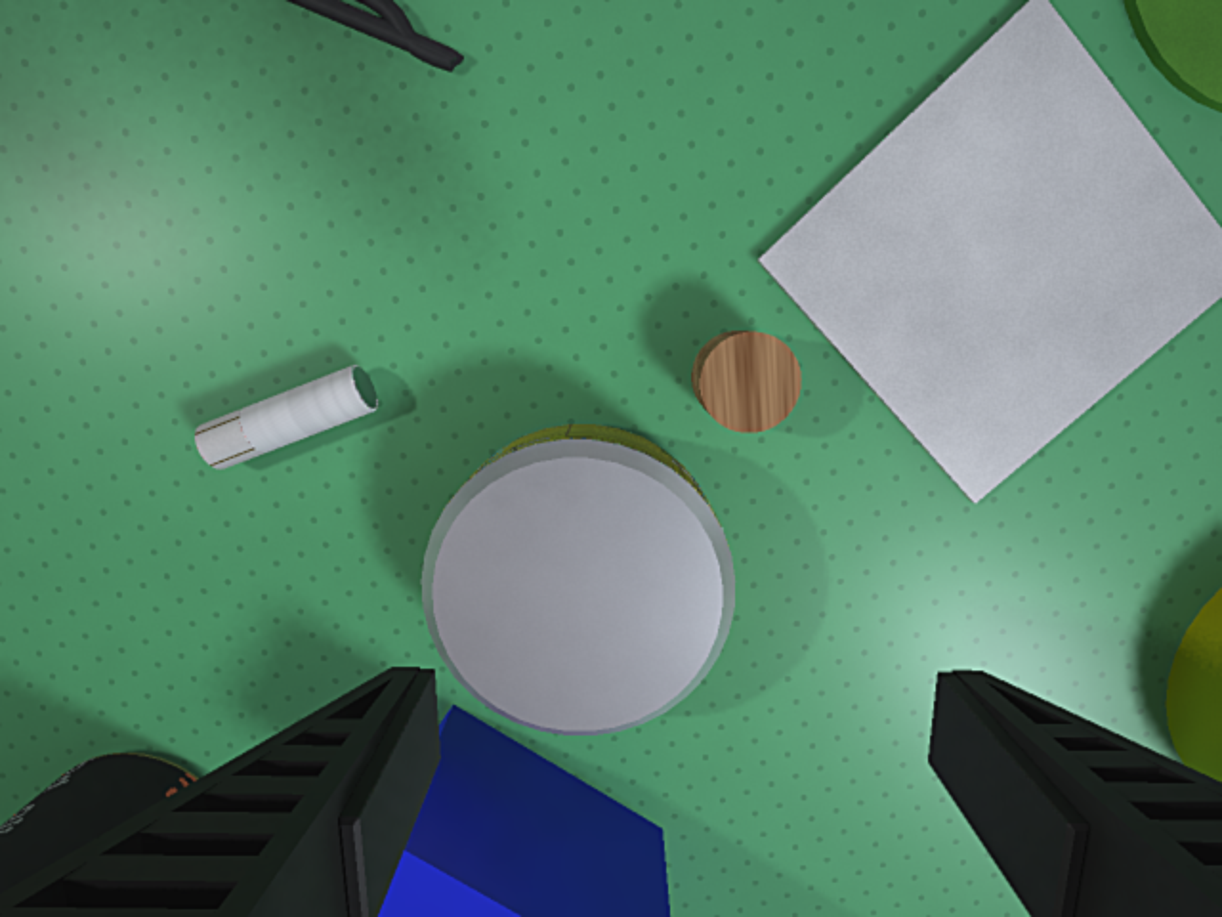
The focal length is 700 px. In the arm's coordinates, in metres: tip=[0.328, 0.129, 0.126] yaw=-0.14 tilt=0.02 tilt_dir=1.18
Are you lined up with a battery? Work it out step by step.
Battery: pixel (287, 417)
Going straight down, the gripper lands at: (653, 531)
Error right in the image ≈ -0.103 m
Error up in the image ≈ 0.027 m
Image right, in the arm's axes = (cos(yaw), sin(yaw)) = (cos(-0.14), sin(-0.14)) = (0.990, -0.140)
Image up, in the arm's axes = (-sin(yaw), cos(yaw)) = (0.140, 0.990)
Move = error right × image right + error up × image up = -0.103 × (0.990, -0.140) + 0.027 × (0.140, 0.990) = (-0.098, 0.041) m
Target = tip + move = (0.328, 0.129) + (-0.098, 0.041) = (0.230, 0.170) m
Length of the move = √((-0.098)² + 0.041²) = 0.106 m
Lined up (within 0.02 m)? 0.106 ≥ 0.02, so no
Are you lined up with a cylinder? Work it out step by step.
Cylinder: pixel (747, 381)
Going straight down, the gripper lands at: (653, 531)
Error right in the image ≈ 0.025 m
Error up in the image ≈ 0.038 m
Image right, in the arm's axes = (cos(yaw), sin(yaw)) = (cos(-0.14), sin(-0.14)) = (0.990, -0.140)
Image up, in the arm's axes = (-sin(yaw), cos(yaw)) = (0.140, 0.990)
Move = error right × image right + error up × image up = 0.025 × (0.990, -0.140) + 0.038 × (0.140, 0.990) = (0.030, 0.034) m
Target = tip + move = (0.328, 0.129) + (0.030, 0.034) = (0.358, 0.163) m
Length of the move = √(0.030² + 0.034²) = 0.045 m
Lined up (within 0.02 m)? 0.045 ≥ 0.02, so no
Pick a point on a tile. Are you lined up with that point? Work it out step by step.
Tile: pixel (1003, 253)
Going straight down, the gripper lands at: (653, 531)
Error right in the image ≈ 0.100 m
Error up in the image ≈ 0.072 m
Image right, in the arm's axes = (cos(yaw), sin(yaw)) = (cos(-0.14), sin(-0.14)) = (0.990, -0.140)
Image up, in the arm's axes = (-sin(yaw), cos(yaw)) = (0.140, 0.990)
Move = error right × image right + error up × image up = 0.100 × (0.990, -0.140) + 0.072 × (0.140, 0.990) = (0.109, 0.057) m
Target = tip + move = (0.328, 0.129) + (0.109, 0.057) = (0.437, 0.186) m
Length of the move = √(0.109² + 0.057²) = 0.123 m
Lined up (within 0.02 m)? 0.123 ≥ 0.02, so no
